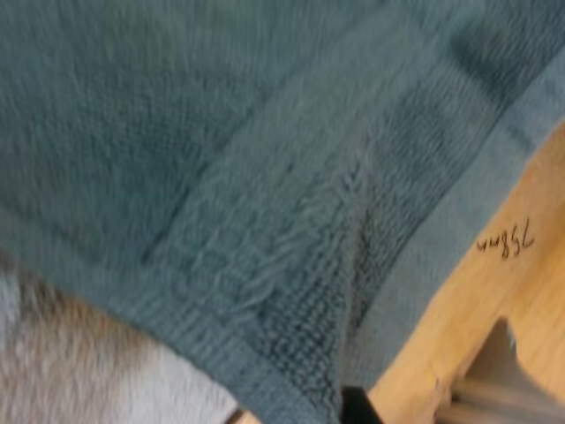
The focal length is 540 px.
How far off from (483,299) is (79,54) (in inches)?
11.04

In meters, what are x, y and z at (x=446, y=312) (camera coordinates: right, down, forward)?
(0.085, 0.051, 0.305)

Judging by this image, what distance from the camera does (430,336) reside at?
298mm

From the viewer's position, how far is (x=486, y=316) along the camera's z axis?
0.332 meters

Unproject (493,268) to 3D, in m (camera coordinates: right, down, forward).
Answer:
(0.122, 0.029, 0.333)

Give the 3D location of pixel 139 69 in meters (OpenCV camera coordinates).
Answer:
(-0.034, -0.033, 0.118)

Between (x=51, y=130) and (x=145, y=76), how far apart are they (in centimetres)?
2.3

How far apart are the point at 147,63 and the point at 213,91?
1.6 centimetres

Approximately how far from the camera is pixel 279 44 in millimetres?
141

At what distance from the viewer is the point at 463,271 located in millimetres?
313

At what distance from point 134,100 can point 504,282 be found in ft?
0.945

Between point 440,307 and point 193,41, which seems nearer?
point 193,41

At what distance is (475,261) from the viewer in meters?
0.320

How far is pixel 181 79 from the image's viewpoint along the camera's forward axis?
0.123m

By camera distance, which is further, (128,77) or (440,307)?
(440,307)

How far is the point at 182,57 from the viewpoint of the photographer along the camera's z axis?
0.123 meters

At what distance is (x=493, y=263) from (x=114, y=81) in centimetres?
27.5

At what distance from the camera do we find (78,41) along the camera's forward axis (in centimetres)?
11.2

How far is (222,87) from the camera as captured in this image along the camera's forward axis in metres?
0.129
